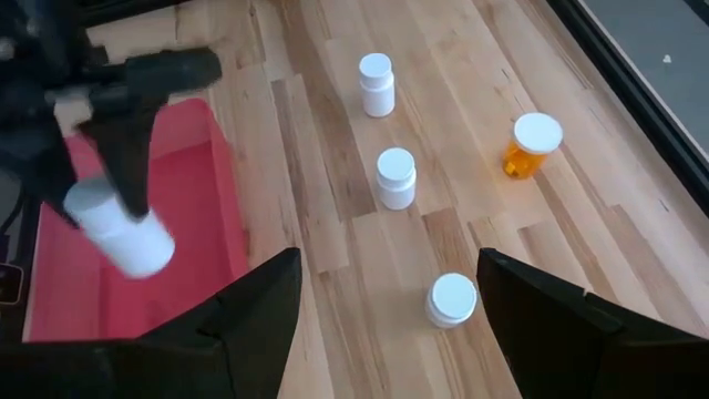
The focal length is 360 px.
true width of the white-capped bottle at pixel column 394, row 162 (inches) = 1.5
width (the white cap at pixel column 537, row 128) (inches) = 1.7
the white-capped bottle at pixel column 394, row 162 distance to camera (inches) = 13.5
